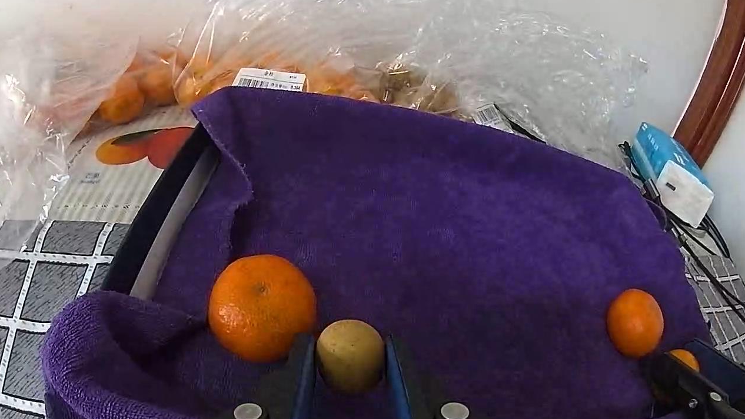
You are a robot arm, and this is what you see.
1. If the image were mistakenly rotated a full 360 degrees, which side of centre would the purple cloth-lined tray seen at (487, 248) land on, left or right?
right
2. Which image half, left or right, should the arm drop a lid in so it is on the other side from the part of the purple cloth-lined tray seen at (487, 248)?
left
